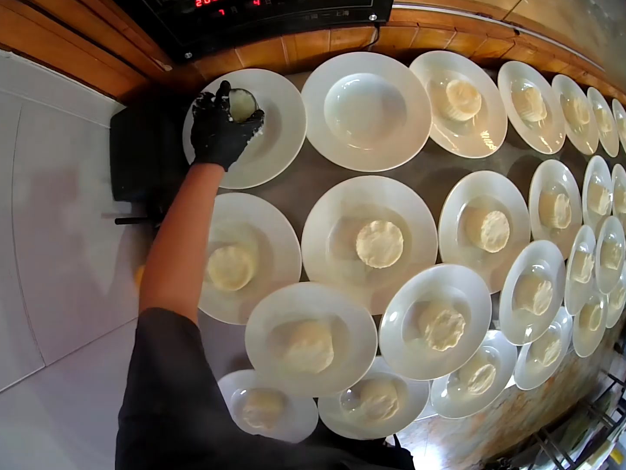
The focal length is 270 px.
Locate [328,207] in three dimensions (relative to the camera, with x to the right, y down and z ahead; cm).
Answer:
(2.8, -5.0, 47.8)

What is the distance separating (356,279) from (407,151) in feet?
0.835

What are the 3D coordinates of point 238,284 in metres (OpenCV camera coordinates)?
(-0.139, 0.093, 0.476)

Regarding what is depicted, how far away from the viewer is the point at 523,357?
1.584 feet

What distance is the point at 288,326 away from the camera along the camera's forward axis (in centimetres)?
49.4

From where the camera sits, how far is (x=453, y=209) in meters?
0.464

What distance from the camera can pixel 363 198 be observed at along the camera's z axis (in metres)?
0.476

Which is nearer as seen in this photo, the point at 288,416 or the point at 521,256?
the point at 521,256

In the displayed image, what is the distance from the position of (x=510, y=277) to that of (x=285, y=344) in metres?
0.505

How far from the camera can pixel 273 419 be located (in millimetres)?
504

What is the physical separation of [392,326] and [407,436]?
5.560 feet

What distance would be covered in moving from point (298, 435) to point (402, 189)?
1.946ft

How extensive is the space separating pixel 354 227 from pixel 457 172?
276mm

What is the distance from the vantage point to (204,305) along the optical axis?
50.8 centimetres

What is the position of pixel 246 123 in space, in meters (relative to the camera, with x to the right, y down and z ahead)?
(-0.106, -0.179, 0.392)

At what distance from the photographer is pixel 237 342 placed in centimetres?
57.7

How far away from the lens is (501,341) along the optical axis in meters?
0.491

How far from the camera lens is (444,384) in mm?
498

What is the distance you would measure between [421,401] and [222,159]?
652mm
